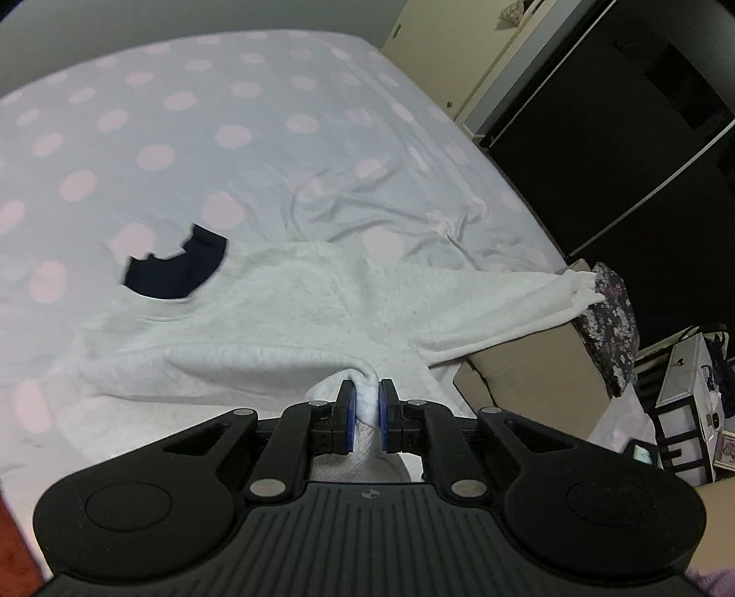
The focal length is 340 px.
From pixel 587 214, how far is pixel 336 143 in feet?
4.705

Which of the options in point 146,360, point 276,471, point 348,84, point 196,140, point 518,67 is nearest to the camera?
point 276,471

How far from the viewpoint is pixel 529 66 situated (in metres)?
1.201

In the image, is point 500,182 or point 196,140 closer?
point 196,140

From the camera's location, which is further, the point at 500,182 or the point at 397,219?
the point at 500,182

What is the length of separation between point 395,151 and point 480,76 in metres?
1.286

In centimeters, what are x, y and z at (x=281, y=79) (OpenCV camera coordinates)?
(-18.9, -48.8, 61.3)

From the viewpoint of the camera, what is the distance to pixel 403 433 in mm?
92

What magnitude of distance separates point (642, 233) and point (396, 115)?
1.331m

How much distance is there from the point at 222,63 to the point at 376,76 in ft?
1.309

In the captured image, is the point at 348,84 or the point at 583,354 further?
the point at 348,84

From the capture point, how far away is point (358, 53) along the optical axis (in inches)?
31.81

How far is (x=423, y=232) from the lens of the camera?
54.8cm

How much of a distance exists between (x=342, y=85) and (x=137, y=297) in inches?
25.60

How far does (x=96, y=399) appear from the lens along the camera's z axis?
258mm

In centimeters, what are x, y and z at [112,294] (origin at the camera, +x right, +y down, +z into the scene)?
(-30.4, -1.1, 32.5)

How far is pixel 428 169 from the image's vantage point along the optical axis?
63.5 cm

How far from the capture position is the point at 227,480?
0.202ft

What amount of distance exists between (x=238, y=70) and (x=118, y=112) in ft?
0.937

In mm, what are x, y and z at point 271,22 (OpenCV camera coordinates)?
(-455, -1326, 1161)

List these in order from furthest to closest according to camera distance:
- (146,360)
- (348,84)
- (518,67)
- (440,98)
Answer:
(440,98) > (518,67) > (348,84) > (146,360)

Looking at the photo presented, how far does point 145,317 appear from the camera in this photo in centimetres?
31.3

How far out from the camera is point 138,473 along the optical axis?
0.051m
